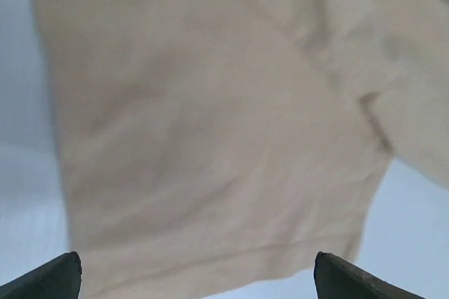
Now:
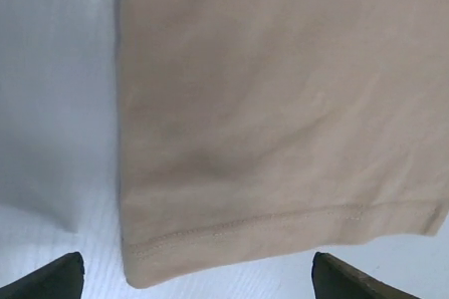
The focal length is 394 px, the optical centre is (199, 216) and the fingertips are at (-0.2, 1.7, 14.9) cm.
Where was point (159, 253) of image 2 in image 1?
out of view
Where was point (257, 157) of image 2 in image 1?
[183, 216]
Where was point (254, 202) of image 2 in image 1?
[187, 251]
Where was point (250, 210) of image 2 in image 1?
[185, 258]
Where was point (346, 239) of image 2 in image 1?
[273, 274]
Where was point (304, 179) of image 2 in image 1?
[227, 228]
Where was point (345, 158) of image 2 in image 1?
[257, 208]
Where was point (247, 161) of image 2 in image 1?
[175, 220]
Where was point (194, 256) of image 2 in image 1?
out of view
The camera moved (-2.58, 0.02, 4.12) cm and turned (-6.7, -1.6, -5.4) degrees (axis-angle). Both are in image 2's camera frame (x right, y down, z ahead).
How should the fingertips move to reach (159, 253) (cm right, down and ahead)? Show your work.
Same point in image 1: out of view, so can't triangulate
Depth by eye ~ 17.6 cm
Right of the camera = (x - centre x) * depth / focal length = (159 - 199) * 17.6 / 394 = -1.8 cm
Down from the camera = (y - centre y) * depth / focal length = (253 - 216) * 17.6 / 394 = 1.7 cm
Offset = (right, down, depth) - fingertips = (-1.8, 1.7, 17.6) - (-0.2, 1.7, 14.9) = (-1.6, 0.0, 2.7) cm
Between the fingers? no
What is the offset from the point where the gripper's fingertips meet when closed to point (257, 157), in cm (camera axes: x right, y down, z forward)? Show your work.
Same point in image 1: (183, 216)
Lens distortion: small
With the camera's turn undone = (183, 216) rotated by (6.7, 1.6, 5.4) degrees = (196, 169)
Parallax in x = 196 - 257 = -61 px
Pixels from centre = 196 - 199 = -3 px
Depth = (focal length * move right - pixels from centre * move ahead) / parallax = (394 * (-2.58) - (-3) * 4.12) / (-61) = (-1016.52 - (-12.36)) / (-61) = -1004.16 / (-61) = 16.5 cm
Right of the camera = (x - centre x) * depth / focal length = (257 - 199) * 16.5 / 394 = 2.4 cm
Down from the camera = (y - centre y) * depth / focal length = (157 - 216) * 16.5 / 394 = -2.5 cm
Offset = (right, down, depth) - fingertips = (2.4, -2.5, 16.5) - (-0.2, 1.7, 14.9) = (2.6, -4.2, 1.6) cm
Between the fingers? no
